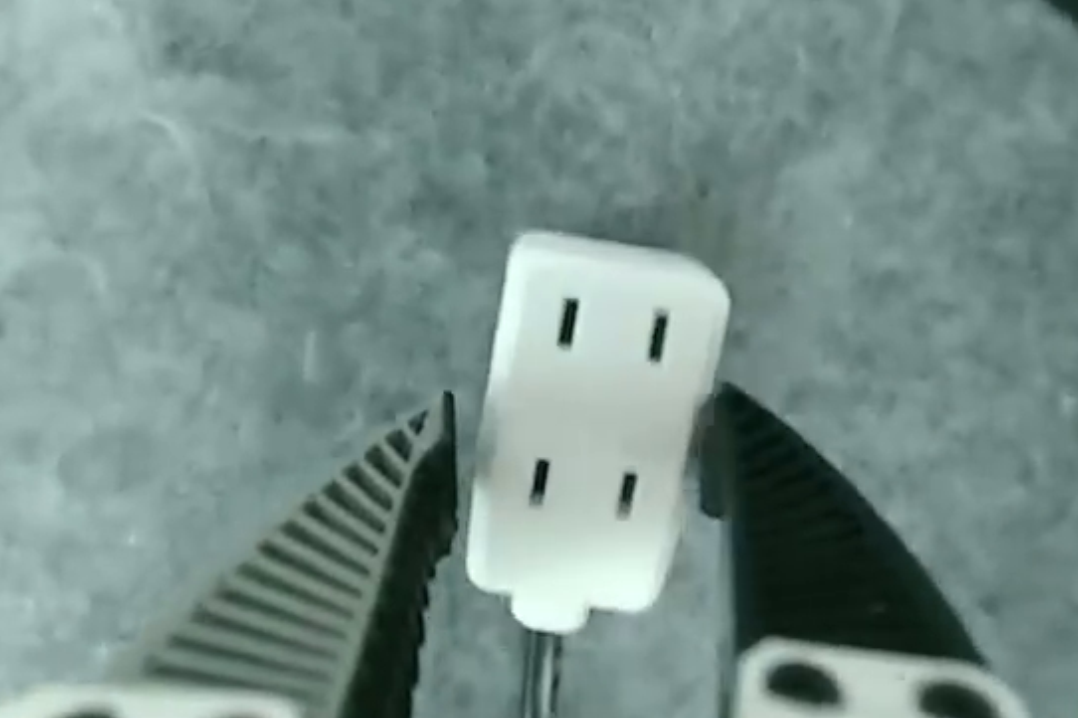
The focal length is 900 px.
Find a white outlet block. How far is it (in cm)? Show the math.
Location: (595, 384)
Opposite edges: (560, 634), (624, 245)
Size in pixels = √((624 − 560)² + (634 − 245)²) = 394 px
True size ≈ 5.2 cm
Distance = focal length × true size ÷ size in pixels = 900 × 5.2 ÷ 394 = 11.9 cm
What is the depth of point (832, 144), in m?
0.135
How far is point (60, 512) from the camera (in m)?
0.138
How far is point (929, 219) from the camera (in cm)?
13.7
